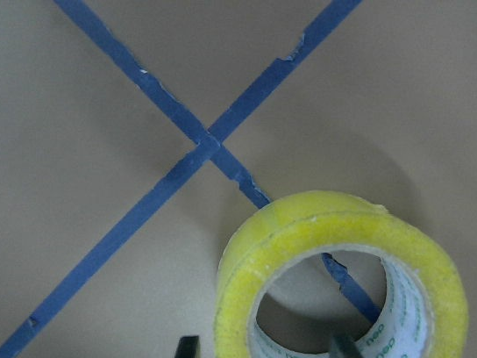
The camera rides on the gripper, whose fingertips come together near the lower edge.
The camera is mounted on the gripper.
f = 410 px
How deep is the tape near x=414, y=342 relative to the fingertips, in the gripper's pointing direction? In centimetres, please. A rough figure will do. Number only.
3
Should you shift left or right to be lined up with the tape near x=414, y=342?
right
